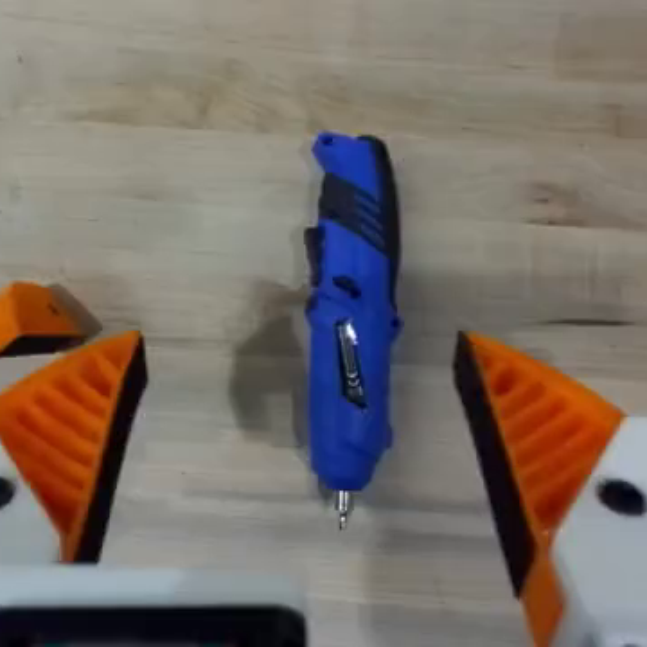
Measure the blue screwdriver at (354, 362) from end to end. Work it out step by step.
Real size ≈ 20.1 cm
Edge pixels: (350, 136), (357, 490)
Apparent size = √((357 − 350)² + (490 − 136)²) = 354 px
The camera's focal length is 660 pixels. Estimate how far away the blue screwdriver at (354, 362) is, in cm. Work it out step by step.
Distance = focal length × real size ÷ apparent size = 660 × 20.1 ÷ 354 = 37.5 cm
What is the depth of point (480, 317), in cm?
40.8
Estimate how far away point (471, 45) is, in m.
0.411
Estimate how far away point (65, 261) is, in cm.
41.1
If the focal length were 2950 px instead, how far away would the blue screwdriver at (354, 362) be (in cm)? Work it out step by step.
Distance = focal length × real size ÷ apparent size = 2950 × 20.1 ÷ 354 = 167.5 cm
